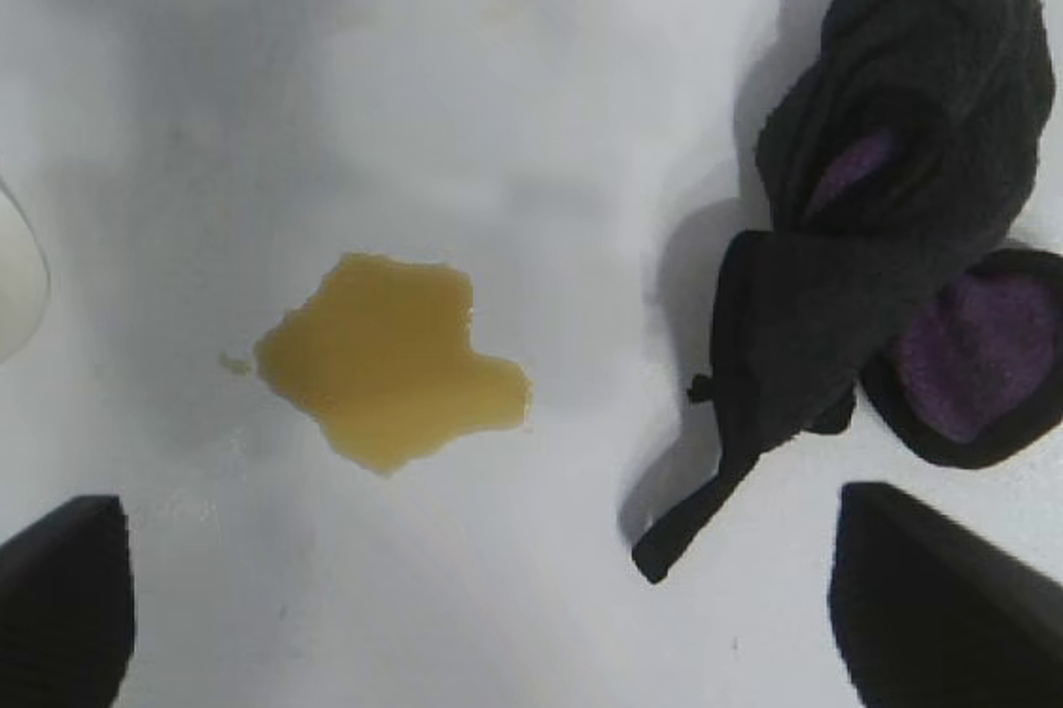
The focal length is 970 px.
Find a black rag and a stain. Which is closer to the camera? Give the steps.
Black rag: at (884, 277), depth: about 19.6 cm
Stain: at (392, 358), depth: about 27.0 cm
Depths: 19.6 < 27.0
Closer: black rag
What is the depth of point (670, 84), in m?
0.24
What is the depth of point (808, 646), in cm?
24.7
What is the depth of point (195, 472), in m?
0.29
